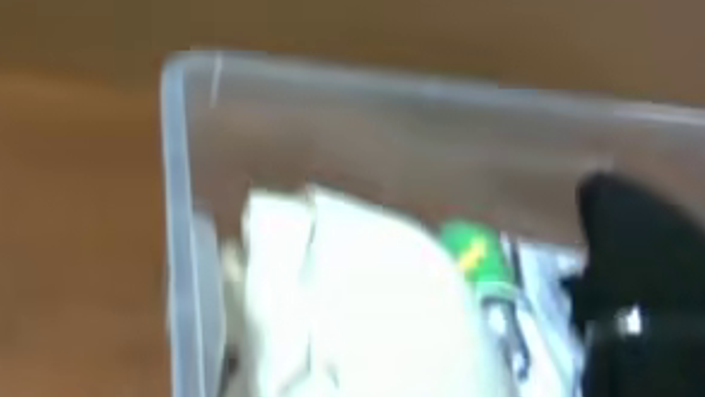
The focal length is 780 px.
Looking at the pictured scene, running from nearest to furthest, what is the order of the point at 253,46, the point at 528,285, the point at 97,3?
the point at 528,285
the point at 97,3
the point at 253,46

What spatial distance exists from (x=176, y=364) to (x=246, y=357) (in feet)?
0.381

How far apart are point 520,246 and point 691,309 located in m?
0.109

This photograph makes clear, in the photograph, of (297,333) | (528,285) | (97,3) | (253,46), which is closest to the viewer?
(297,333)

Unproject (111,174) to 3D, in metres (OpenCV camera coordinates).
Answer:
(-0.170, -0.018, 0.537)

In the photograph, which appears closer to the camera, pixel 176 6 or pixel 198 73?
pixel 198 73

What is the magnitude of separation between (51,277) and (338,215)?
0.176 metres

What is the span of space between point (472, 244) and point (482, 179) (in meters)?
0.044

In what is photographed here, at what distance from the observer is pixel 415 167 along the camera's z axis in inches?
19.29

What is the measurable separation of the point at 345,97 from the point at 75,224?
192mm

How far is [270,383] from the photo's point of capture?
351 millimetres

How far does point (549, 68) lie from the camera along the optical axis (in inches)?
26.74

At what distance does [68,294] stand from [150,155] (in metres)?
0.154

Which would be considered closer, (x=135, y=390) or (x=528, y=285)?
(x=135, y=390)

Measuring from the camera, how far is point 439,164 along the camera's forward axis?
49.2cm

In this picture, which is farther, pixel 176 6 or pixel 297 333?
pixel 176 6

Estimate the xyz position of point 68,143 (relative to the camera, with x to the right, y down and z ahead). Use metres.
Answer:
(-0.207, -0.042, 0.550)

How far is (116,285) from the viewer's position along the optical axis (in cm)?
45.8

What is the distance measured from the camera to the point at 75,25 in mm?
569

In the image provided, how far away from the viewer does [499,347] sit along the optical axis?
411 mm

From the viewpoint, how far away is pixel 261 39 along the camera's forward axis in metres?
0.609

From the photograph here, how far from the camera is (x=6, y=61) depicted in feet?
1.893

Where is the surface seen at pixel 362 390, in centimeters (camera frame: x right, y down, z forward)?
(0.3, 8.5, 34.7)
